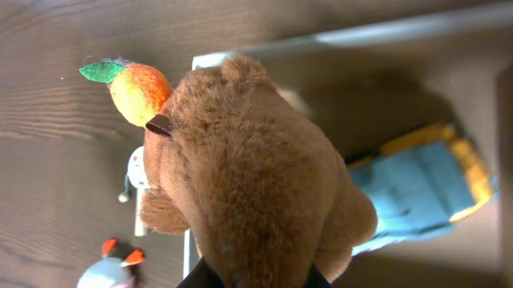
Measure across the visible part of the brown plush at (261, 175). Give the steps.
True span ≈ 5.3 cm
Edge pixels: (195, 237), (316, 126)
Span in the image = √((316 − 195)² + (237 − 126)²) = 164 px
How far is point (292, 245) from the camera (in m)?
0.07
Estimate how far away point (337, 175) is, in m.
0.09
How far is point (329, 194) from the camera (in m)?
0.08
